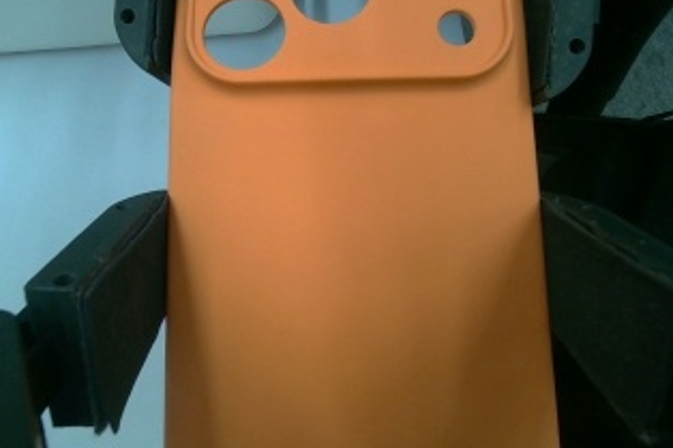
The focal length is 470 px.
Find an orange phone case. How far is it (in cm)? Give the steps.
Pixel: (359, 324)
Opposite edges: (170, 190), (536, 190)
Size in pixels = 536 − 170 = 366 px
True size ≈ 6.8 cm
Depth = focal length × true size ÷ size in pixels = 470 × 6.8 ÷ 366 = 8.7 cm
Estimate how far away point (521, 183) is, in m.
0.086
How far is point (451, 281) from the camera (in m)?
0.082
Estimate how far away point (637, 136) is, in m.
0.304
